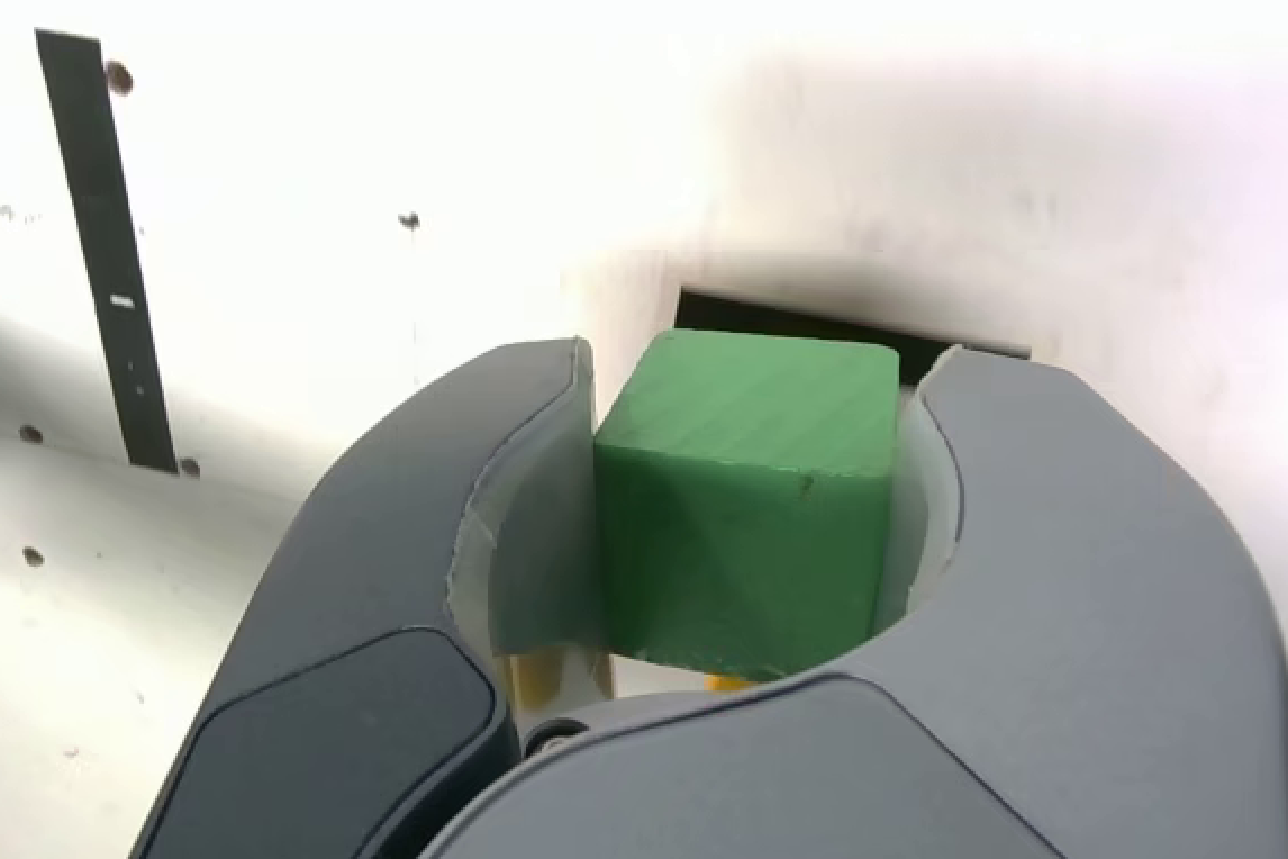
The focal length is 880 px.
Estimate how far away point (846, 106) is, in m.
0.216
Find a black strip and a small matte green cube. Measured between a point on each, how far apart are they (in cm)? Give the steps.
Black strip: pixel (73, 68), depth ≈ 24.8 cm
Small matte green cube: pixel (722, 473), depth ≈ 11.1 cm
Offset across the image ≈ 19.7 cm
Depth offset = 24.8 − 11.1 = 13.7 cm
Straight-line distance = √(offset across the image² + depth offset²) = √(19.7² + 13.7²) = 24.0 cm
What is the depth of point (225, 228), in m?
0.266
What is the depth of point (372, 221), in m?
0.255
